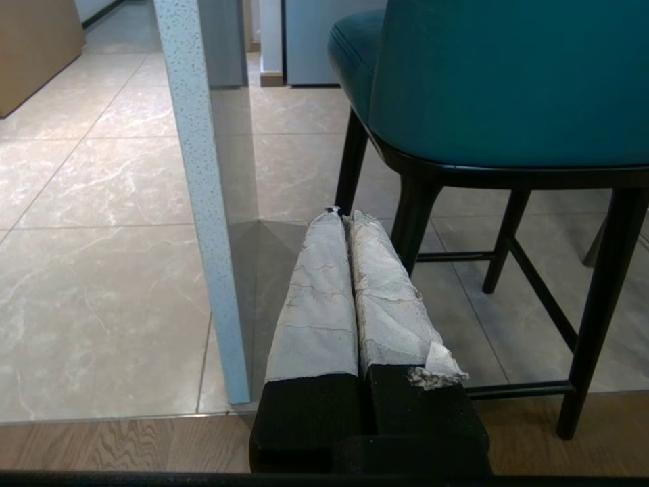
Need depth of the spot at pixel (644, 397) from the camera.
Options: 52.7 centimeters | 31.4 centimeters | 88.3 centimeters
88.3 centimeters
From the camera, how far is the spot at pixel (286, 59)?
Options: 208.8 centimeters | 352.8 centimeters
208.8 centimeters
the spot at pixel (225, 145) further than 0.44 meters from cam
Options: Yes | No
Yes
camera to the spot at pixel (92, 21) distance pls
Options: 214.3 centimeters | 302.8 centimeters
302.8 centimeters
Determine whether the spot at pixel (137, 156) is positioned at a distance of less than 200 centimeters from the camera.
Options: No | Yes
Yes
